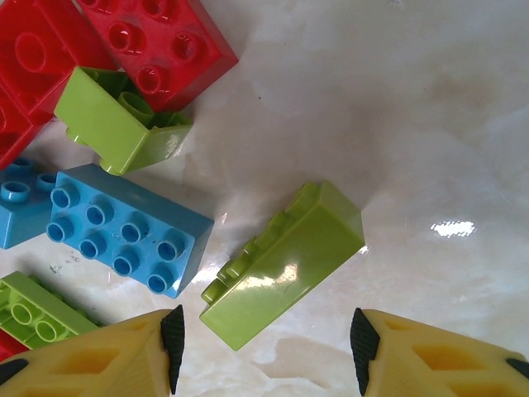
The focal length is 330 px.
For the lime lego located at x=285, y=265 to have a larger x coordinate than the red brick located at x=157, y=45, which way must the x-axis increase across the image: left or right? right
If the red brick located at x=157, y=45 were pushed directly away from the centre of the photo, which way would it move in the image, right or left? left
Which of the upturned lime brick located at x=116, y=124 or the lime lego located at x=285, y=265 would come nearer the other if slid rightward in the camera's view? the upturned lime brick
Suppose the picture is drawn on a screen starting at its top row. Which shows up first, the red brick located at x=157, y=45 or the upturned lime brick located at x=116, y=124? the red brick
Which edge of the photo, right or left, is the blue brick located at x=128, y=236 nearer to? left
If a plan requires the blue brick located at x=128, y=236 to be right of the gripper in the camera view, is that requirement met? no
